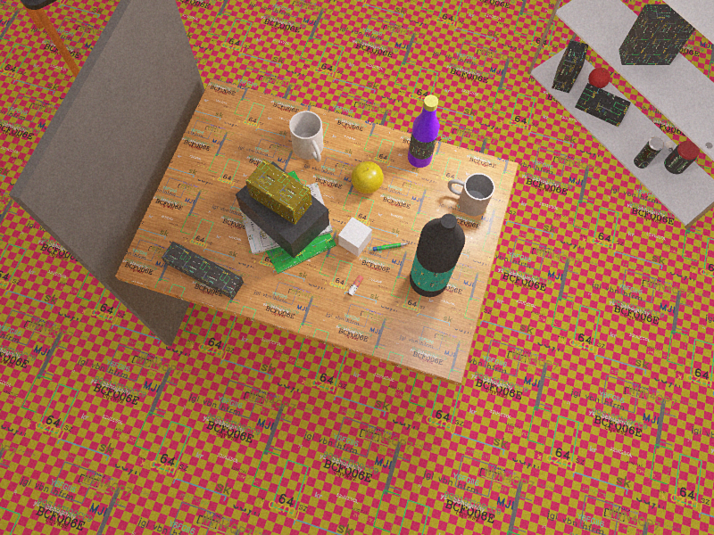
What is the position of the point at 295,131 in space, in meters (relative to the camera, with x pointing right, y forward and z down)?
(-0.149, 1.578, -0.331)

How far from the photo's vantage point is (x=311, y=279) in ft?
4.838

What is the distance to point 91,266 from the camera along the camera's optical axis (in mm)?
1431

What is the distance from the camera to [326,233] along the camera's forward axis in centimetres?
150.0

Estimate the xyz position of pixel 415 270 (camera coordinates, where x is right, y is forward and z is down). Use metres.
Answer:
(0.125, 1.381, 0.007)

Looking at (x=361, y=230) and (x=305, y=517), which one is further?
(x=305, y=517)

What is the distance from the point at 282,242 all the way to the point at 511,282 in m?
1.026

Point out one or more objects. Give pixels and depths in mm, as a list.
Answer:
- box (203, 270): 1441 mm
- bottle (436, 255): 1244 mm
- mug (477, 189): 1551 mm

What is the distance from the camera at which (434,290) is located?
1.420 metres

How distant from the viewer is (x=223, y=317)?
2.128 meters

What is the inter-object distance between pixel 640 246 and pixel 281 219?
4.642 feet

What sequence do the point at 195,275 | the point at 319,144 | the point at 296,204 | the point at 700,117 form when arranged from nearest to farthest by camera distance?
the point at 296,204 < the point at 195,275 < the point at 319,144 < the point at 700,117

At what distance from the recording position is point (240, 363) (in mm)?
2074

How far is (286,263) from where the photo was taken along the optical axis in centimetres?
147.7

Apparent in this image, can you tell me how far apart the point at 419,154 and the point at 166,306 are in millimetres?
915

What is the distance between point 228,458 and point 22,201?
1.106 m

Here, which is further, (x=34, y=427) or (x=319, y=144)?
(x=34, y=427)

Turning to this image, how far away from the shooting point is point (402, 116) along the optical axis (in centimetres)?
241.9
